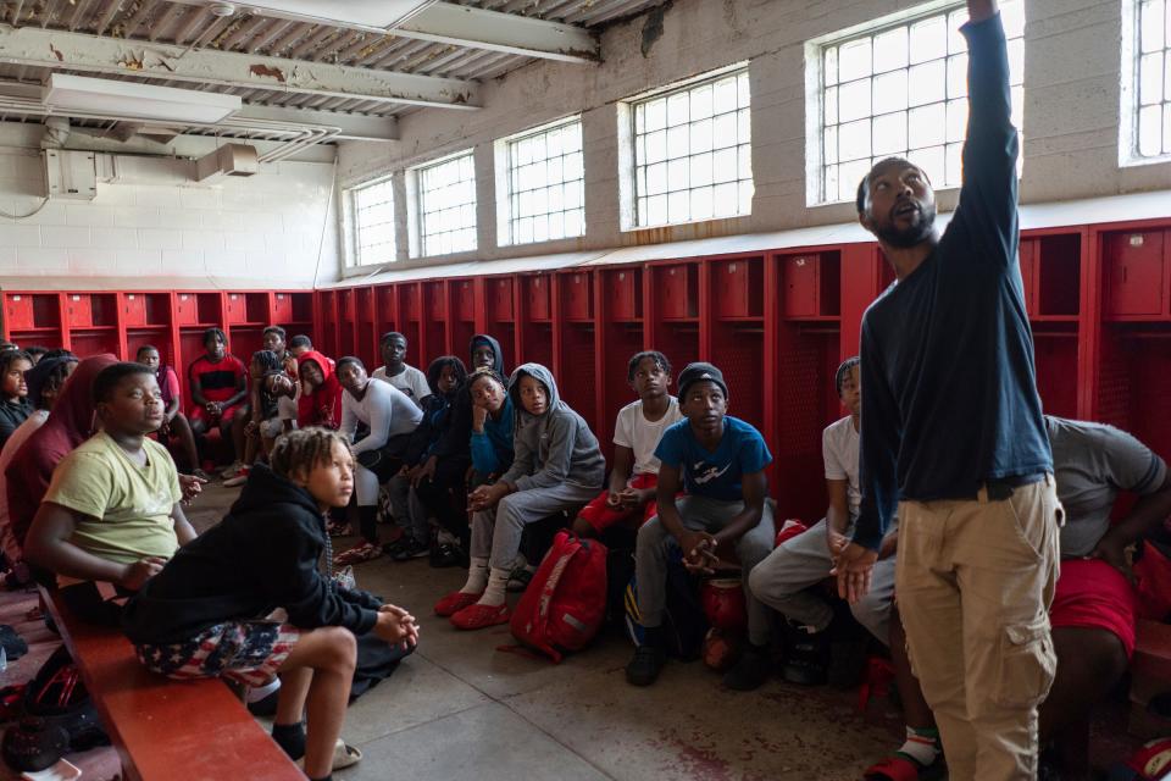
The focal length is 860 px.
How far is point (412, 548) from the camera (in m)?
6.043
